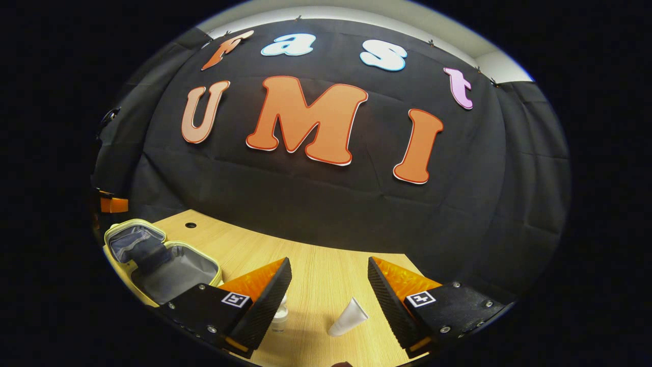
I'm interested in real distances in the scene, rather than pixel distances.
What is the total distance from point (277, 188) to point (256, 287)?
482 mm

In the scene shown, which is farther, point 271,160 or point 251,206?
point 251,206

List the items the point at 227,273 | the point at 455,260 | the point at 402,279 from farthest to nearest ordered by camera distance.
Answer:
the point at 455,260 > the point at 227,273 > the point at 402,279

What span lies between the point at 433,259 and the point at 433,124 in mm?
725

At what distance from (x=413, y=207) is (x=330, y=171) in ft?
1.146

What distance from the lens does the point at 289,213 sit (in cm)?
58.0

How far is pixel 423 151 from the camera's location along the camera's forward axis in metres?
0.500

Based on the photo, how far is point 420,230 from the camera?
0.604 metres

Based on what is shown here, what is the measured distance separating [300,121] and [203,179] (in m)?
0.471

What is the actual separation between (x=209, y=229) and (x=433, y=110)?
1.020 metres

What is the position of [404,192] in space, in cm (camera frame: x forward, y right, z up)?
(54.7, 27.2, -1.4)

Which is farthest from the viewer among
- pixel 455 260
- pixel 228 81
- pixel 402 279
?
pixel 455 260

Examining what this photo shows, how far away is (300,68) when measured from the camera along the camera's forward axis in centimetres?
42.3

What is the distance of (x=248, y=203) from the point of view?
1.861 feet

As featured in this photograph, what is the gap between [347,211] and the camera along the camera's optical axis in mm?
573

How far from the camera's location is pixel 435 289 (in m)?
0.064

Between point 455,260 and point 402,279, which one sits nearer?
point 402,279

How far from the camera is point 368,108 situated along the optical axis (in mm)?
460

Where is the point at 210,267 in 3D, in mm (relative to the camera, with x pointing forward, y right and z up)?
(291, -301, -228)

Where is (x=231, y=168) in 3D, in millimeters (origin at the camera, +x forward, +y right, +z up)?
(520, -352, 85)

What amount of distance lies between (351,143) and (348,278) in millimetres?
493

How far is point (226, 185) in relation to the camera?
54.4cm
